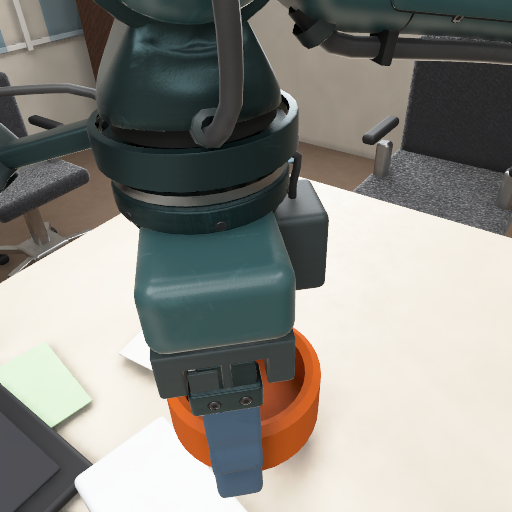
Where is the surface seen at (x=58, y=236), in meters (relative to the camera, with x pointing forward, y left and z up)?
(2.203, 0.944, 0.093)

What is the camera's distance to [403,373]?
0.722 m

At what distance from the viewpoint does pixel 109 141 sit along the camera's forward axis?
0.442ft

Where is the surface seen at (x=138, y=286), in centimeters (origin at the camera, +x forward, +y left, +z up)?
(13.1, 3.3, -0.9)

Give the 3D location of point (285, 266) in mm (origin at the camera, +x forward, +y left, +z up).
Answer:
(135, -9, -3)

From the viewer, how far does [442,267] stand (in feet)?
3.039

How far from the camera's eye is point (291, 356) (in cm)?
15.1

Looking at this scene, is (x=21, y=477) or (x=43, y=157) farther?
(x=21, y=477)

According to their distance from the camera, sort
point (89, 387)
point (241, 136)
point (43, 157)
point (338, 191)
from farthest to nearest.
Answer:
point (338, 191)
point (89, 387)
point (43, 157)
point (241, 136)

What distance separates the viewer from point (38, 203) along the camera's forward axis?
6.066ft

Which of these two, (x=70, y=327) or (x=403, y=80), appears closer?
(x=70, y=327)

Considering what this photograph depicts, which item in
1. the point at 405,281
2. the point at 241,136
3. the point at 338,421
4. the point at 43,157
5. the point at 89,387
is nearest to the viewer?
the point at 241,136

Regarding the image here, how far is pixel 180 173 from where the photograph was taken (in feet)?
0.426

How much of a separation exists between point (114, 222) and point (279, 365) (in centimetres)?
102.5

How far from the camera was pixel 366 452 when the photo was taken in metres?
0.621

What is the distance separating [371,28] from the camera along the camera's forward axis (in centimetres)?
14.1

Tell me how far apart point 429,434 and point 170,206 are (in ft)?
2.037

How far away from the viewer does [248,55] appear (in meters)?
0.123

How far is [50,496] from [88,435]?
97mm

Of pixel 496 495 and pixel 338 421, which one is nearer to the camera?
pixel 496 495

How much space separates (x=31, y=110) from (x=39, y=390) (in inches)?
107.46

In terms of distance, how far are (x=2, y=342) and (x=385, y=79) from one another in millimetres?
2523
